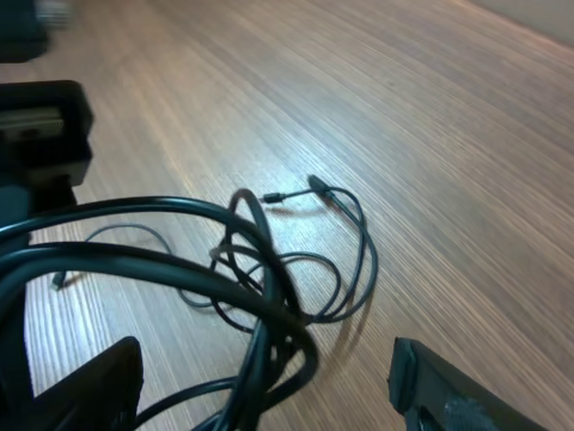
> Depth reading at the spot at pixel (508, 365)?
The spot at pixel (508, 365) sits about 25.9 centimeters away.
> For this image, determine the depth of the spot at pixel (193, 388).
30.3 centimeters.
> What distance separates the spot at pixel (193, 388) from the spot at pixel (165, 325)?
Somewhere around 6.2 centimeters.
